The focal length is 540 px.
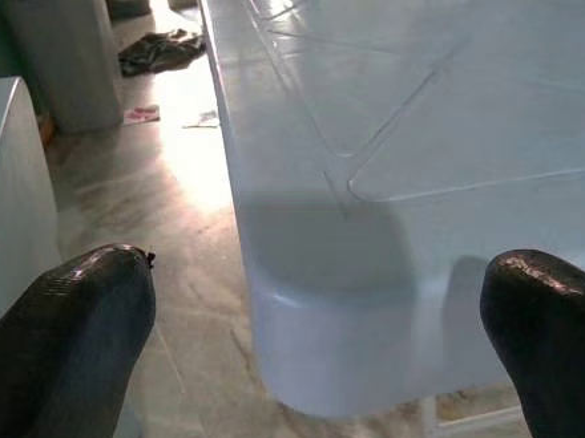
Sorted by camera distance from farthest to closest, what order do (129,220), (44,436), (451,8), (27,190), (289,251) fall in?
(129,220)
(27,190)
(451,8)
(289,251)
(44,436)

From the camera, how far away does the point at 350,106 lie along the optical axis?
20.3cm

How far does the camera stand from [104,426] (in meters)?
0.080

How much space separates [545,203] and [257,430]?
816 millimetres

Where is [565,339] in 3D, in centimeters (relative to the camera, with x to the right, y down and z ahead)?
(3.9, 1.7, 7.6)

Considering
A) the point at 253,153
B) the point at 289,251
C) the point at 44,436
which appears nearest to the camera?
the point at 44,436

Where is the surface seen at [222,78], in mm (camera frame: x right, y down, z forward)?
(-30, -61, 236)

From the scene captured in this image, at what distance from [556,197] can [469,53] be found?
116 mm

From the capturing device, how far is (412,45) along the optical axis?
0.838ft

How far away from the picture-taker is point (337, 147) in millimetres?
177

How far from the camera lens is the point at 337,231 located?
0.141 metres

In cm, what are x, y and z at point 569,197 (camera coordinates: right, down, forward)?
(7.5, -0.6, 14.7)

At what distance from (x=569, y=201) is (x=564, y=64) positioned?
0.345 feet

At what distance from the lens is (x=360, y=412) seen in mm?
137

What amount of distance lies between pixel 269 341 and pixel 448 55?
0.168m

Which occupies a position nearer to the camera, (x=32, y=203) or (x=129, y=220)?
(x=32, y=203)

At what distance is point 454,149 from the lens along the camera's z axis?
0.564ft

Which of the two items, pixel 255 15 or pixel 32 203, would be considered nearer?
pixel 255 15

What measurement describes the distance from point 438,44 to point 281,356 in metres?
0.183

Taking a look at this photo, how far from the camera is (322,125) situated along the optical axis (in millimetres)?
192

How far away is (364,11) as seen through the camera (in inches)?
12.17
